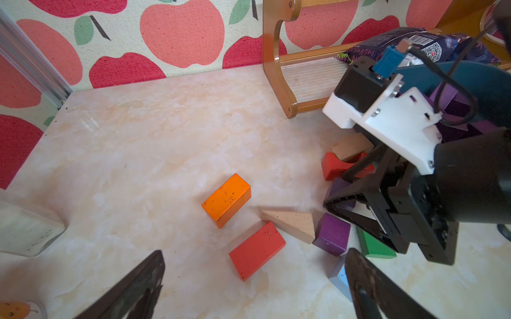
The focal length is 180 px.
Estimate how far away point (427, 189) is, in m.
0.13
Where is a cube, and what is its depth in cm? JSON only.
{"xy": [332, 231], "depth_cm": 19.1}
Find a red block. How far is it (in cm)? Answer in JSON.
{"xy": [256, 250], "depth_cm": 19.7}
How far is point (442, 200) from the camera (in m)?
0.12
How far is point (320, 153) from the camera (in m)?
0.29
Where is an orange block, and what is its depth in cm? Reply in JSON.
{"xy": [224, 203], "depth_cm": 21.7}
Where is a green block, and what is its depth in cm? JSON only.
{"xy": [375, 249], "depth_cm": 19.3}
